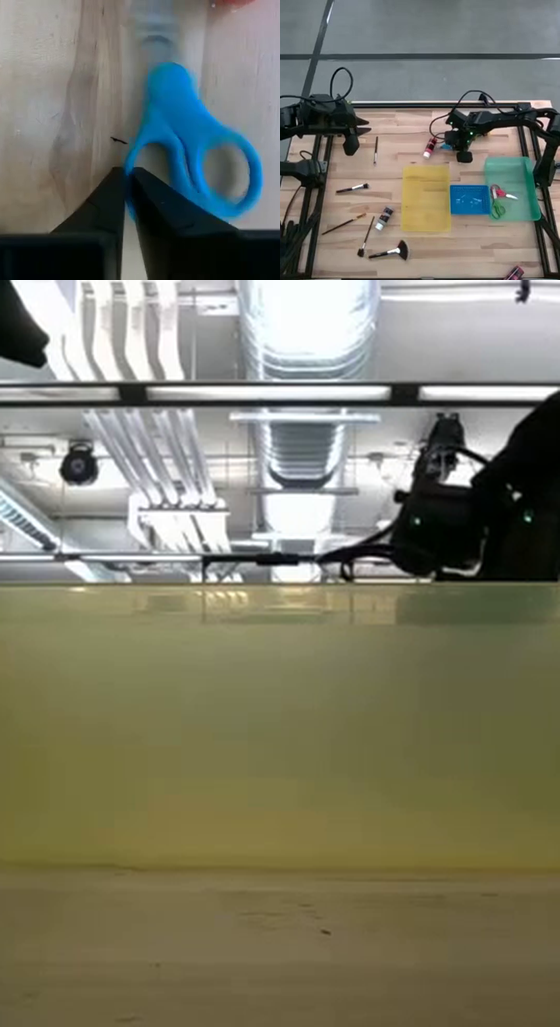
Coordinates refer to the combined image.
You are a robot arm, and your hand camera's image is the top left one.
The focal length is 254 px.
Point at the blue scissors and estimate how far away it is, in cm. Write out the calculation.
Position in the image: (196, 148)
Edge pixels: (143, 115), (262, 170)
Span in pixels = √((262 - 143)² + (170 - 115)²) = 131 px
Actual span ≈ 5.0 cm
Depth = focal length · actual span / span in pixels = 254 · 5.0 / 131 = 9.7 cm
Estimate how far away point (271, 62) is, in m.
0.10
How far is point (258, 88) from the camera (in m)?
0.10
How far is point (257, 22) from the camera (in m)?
0.10
